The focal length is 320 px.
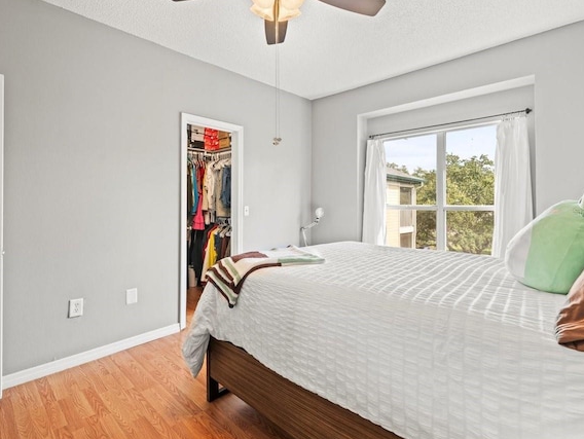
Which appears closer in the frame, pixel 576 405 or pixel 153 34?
pixel 576 405

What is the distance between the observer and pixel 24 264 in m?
2.20

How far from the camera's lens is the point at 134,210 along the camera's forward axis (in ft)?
9.02

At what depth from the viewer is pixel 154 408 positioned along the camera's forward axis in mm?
1885

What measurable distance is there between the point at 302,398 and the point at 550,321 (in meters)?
0.97

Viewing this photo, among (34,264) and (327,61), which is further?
(327,61)

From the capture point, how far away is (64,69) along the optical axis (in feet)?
7.69

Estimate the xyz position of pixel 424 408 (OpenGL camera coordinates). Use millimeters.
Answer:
(414, -592, -1029)

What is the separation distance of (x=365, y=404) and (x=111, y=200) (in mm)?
2379

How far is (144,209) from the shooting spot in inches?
111

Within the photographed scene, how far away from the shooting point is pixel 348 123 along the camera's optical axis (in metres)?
4.09

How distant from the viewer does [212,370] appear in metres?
1.92

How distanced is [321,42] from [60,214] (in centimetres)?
251

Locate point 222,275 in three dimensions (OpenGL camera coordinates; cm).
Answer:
(-39, -31, -181)

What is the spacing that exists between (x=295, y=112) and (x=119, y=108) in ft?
7.32

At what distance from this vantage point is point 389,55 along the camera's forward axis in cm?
306

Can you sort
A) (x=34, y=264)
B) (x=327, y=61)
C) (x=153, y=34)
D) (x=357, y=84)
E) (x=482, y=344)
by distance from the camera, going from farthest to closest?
(x=357, y=84), (x=327, y=61), (x=153, y=34), (x=34, y=264), (x=482, y=344)

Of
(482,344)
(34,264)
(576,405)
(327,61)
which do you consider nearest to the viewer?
(576,405)

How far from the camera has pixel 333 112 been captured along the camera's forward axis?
4244 millimetres

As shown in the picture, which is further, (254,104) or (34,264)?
(254,104)

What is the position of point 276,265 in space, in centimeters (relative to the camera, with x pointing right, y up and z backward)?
(-9, -25, -176)

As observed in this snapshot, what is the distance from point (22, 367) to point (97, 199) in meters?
1.23

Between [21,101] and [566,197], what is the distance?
410cm
